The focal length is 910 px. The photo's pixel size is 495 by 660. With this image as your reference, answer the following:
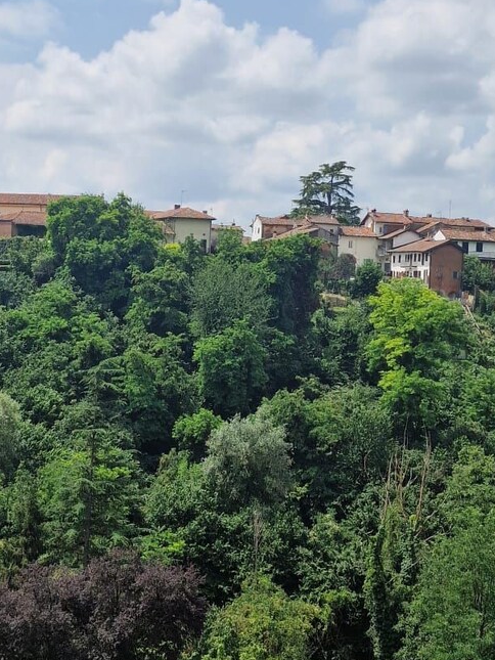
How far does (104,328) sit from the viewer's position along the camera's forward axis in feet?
138

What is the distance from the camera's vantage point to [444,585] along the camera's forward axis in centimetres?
2243

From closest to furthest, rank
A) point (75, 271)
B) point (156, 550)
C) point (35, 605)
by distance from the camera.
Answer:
point (35, 605) → point (156, 550) → point (75, 271)

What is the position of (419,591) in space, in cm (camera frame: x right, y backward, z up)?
(452, -2488, -697)

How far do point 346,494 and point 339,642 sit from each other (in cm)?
727

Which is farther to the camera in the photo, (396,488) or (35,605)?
(396,488)

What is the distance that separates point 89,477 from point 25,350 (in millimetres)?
18172

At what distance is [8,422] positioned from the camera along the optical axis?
3102 cm

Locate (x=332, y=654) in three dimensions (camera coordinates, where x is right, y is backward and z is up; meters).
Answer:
(2.35, -26.22, -9.16)

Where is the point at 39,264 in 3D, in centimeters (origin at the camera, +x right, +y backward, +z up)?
(-1197, -5104, 374)

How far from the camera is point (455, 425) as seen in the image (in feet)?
116

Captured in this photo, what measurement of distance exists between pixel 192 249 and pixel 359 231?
54.3 feet

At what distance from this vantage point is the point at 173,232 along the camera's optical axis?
62.1 m

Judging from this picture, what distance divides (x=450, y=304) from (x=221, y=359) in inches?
394

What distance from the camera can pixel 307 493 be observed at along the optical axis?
32765 millimetres

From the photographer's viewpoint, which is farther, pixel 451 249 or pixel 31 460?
pixel 451 249

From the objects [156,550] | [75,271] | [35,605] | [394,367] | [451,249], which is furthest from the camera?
[451,249]

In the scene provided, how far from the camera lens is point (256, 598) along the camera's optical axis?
23135 mm

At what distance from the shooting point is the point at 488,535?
73.8ft

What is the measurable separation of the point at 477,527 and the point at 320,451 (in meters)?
11.9

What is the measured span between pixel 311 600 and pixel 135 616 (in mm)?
7092

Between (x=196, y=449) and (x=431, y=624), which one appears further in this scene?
(x=196, y=449)

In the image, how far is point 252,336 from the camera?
40232 mm
